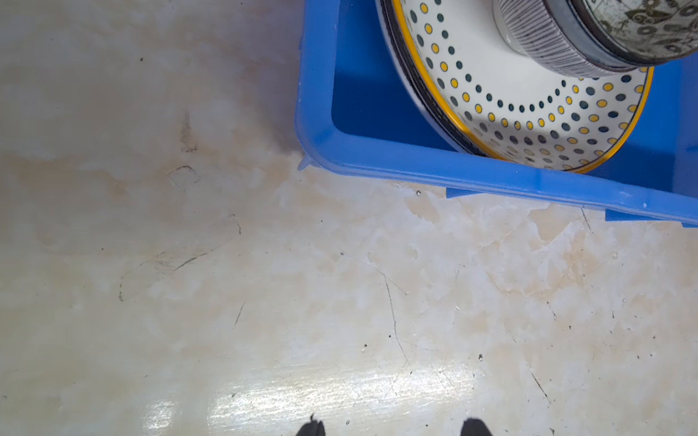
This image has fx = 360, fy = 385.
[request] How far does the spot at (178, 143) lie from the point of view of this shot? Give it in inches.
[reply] ~8.5 inches
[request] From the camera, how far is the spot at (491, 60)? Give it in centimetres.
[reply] ~22.3 centimetres
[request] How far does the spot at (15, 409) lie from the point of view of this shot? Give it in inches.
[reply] ~7.7 inches
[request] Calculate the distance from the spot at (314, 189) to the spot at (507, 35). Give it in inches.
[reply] ~5.9 inches
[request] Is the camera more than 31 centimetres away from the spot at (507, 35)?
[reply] no
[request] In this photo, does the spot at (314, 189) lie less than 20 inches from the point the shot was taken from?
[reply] yes
